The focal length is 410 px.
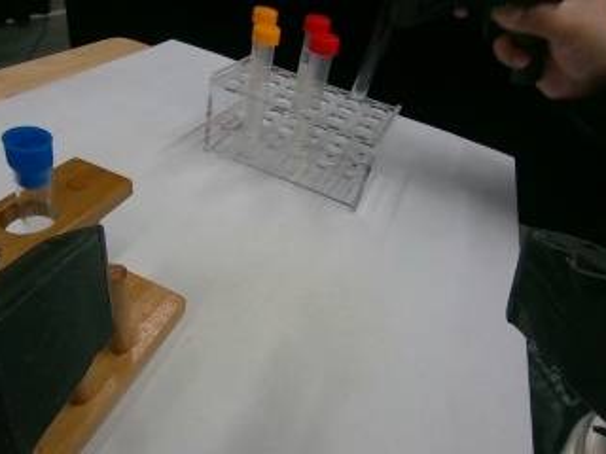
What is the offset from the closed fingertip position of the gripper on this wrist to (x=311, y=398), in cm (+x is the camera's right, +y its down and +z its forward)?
(0.4, 8.5, 10.9)

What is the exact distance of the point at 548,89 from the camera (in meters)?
0.369

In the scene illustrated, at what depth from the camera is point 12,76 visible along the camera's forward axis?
45.5 centimetres

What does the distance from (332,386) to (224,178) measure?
0.202 metres

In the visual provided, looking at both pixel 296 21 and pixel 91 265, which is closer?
pixel 91 265

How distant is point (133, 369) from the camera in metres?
0.198

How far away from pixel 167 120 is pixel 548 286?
403 mm

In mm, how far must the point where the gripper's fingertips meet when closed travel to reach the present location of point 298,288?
170

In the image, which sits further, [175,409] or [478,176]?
[478,176]

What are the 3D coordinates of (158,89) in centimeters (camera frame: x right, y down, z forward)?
(-16.9, -16.0, 46.6)

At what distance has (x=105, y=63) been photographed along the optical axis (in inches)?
19.23

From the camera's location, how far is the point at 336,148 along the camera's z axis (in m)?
0.336

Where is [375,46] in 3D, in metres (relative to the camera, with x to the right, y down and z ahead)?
(0.060, -0.151, 0.349)

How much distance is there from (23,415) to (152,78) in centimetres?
49.6

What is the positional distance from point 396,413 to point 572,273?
18.0cm

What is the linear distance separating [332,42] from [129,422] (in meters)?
0.275

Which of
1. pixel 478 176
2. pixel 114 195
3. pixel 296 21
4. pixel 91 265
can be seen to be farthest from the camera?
pixel 296 21

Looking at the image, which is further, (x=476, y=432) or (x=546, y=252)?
(x=476, y=432)

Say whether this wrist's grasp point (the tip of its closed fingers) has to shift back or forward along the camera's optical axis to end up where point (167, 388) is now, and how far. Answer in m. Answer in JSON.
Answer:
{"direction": "forward", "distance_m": 0.093}

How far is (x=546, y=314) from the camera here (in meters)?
0.080

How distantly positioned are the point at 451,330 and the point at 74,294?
262 mm

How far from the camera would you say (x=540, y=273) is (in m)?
0.081

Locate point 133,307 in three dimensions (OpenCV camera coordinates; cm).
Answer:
(-9.4, 4.5, 22.2)

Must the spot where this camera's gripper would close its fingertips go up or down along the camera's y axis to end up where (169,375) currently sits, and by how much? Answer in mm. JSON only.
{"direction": "down", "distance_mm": 71}

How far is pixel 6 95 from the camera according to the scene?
1.386 ft

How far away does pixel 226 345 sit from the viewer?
23.5cm

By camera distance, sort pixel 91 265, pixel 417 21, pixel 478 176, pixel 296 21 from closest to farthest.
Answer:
pixel 91 265 → pixel 417 21 → pixel 478 176 → pixel 296 21
